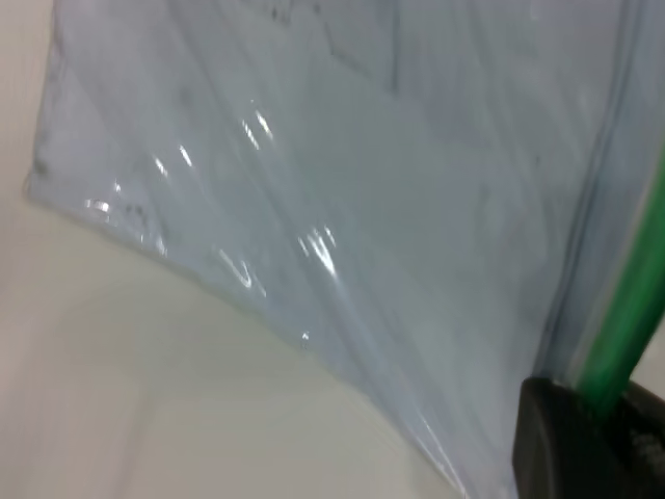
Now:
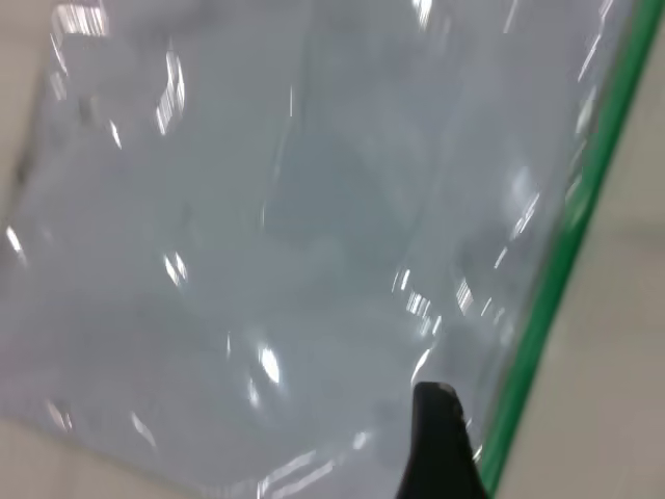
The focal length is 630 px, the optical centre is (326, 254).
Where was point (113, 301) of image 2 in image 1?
[154, 288]
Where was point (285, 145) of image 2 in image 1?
[357, 106]
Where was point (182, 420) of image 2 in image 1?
[226, 430]
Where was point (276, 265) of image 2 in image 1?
[342, 253]
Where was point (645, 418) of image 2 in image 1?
out of view
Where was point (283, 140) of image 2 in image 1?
[355, 101]
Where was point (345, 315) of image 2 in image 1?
[424, 317]
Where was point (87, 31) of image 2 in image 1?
out of view
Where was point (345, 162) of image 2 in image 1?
[431, 128]
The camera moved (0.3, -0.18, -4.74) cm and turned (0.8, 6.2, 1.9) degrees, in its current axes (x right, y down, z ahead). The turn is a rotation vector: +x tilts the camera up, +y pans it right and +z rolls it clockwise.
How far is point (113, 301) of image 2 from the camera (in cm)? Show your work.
Same point in image 1: (154, 288)
Lens distortion: small
With the camera's turn undone = (154, 288) rotated by (-0.8, -6.2, -1.9) degrees = (79, 305)
Disparity in x = 79 - 113 = -34 px
Pixels from centre = 79 - 326 = -247 px
Depth = (focal length · move right - pixels from centre · move ahead) / disparity = (630 · 0.3 - (-247) · (-4.74)) / (-34) = (189 - 1170.78) / (-34) = -981.78 / (-34) = 28.9 cm
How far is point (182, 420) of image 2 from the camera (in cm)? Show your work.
Same point in image 1: (226, 430)
Lens distortion: small
With the camera's turn undone = (226, 430) rotated by (-0.8, -6.2, -1.9) degrees = (160, 448)
Disparity in y = 448 - 420 = 28 px
Pixels from centre = 448 - 254 = 194 px
Depth = (focal length · move down - pixels from centre · move ahead) / disparity = (630 · (-0.18) - 194 · (-4.74)) / 28 = (-113.4 - (-919.56)) / 28 = 806.16 / 28 = 28.8 cm
